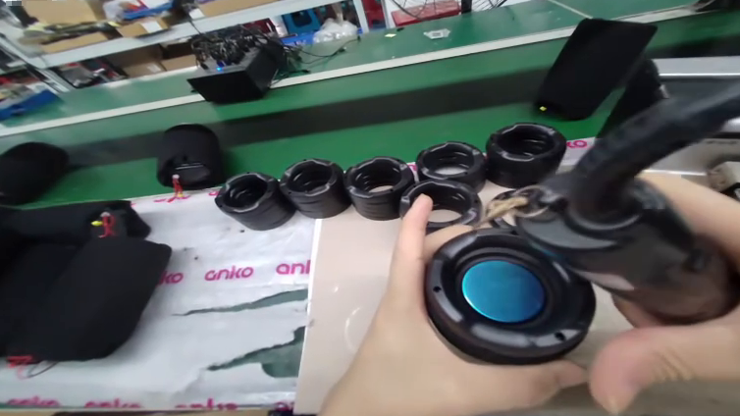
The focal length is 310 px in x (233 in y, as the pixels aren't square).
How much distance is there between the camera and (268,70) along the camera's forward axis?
0.671 meters

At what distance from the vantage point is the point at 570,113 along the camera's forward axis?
400mm

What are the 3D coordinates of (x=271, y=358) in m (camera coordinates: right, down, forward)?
(-0.094, 0.189, 0.316)

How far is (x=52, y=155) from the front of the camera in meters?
0.580

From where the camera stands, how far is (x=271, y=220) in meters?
0.398

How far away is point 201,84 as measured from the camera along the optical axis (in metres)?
0.654

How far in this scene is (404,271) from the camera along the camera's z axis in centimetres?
17.6

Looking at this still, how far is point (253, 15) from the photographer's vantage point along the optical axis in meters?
1.520

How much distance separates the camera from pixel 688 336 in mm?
112

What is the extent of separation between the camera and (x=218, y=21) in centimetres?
156.1
